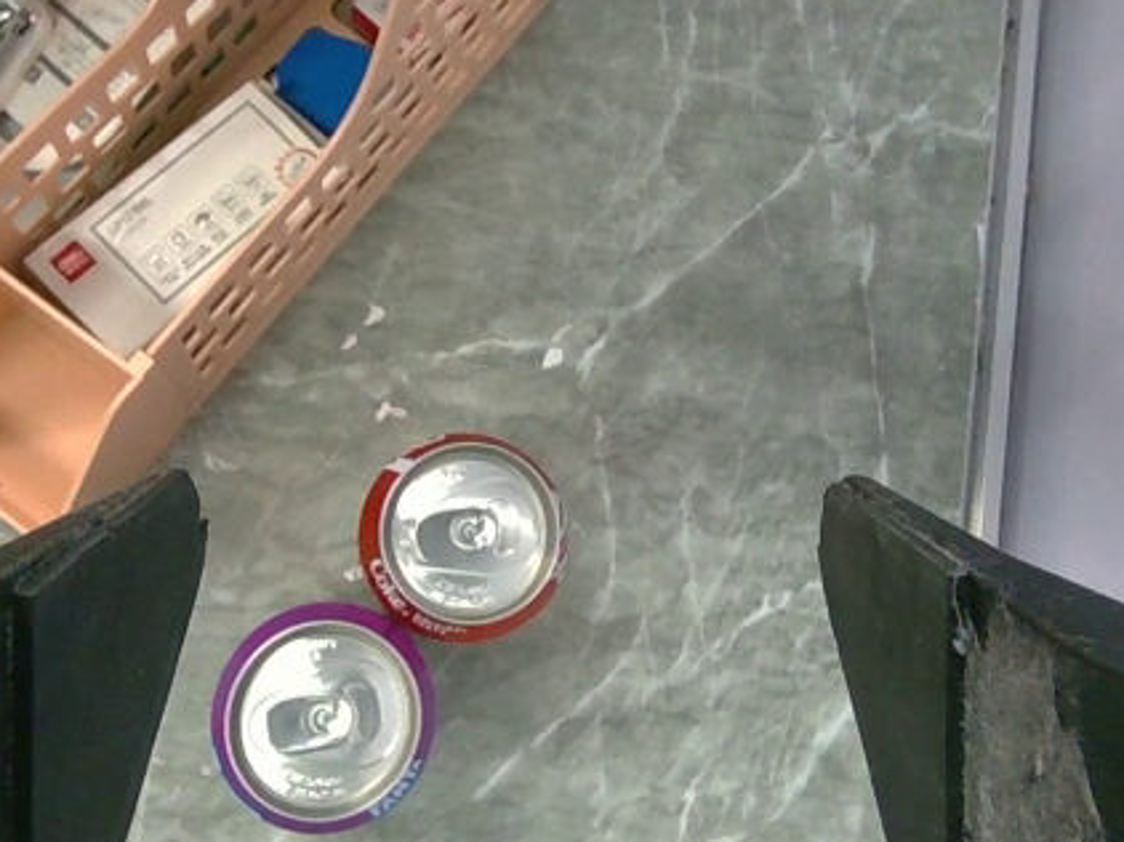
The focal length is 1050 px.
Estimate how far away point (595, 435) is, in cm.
44.6
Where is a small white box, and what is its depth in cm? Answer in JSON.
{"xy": [123, 265], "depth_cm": 38.6}
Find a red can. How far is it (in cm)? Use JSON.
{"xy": [462, 528], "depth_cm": 31.2}
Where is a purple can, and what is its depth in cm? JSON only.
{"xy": [326, 696], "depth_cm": 29.3}
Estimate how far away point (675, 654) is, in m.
0.43
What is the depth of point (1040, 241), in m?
0.54
